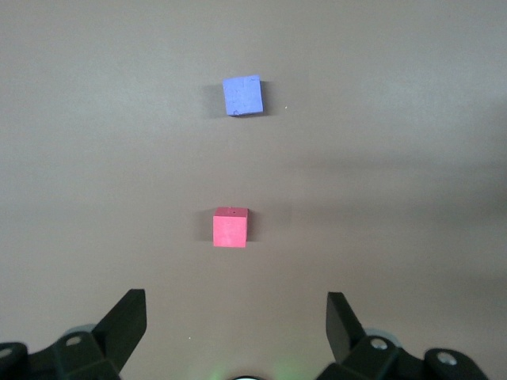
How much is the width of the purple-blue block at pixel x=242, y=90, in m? 0.059m.
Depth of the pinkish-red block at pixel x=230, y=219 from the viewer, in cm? 55.8cm.
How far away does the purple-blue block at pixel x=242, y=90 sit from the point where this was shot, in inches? 20.0in.
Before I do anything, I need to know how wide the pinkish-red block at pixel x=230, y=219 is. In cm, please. 6.1cm.
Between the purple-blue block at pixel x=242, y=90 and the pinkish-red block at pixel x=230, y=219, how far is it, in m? 0.225m.
